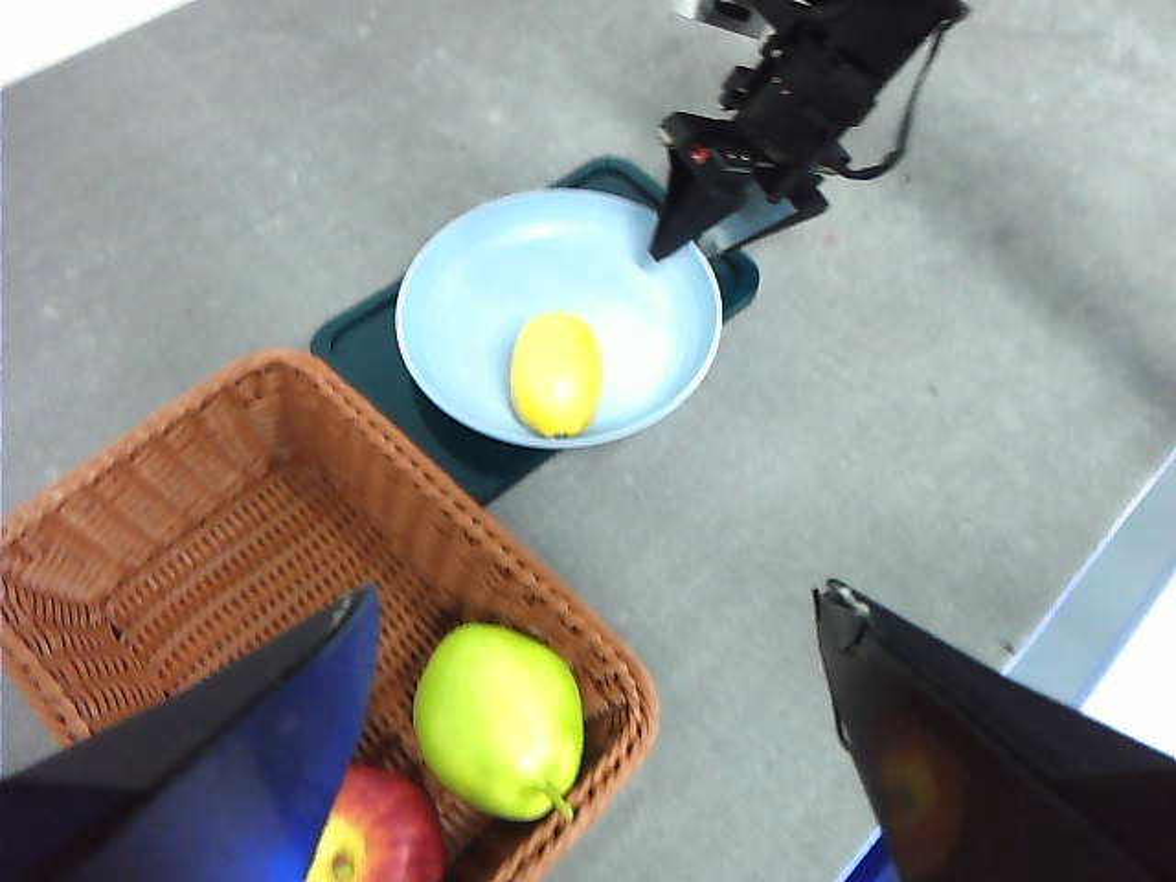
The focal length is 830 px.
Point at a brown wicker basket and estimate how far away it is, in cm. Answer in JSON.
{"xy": [184, 531], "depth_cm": 46.3}
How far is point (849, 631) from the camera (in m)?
0.119
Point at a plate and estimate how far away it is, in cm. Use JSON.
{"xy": [478, 296], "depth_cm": 55.6}
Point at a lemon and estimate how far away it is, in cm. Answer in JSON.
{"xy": [555, 372], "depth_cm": 46.9}
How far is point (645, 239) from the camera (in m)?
0.570
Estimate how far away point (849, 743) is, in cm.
12.2
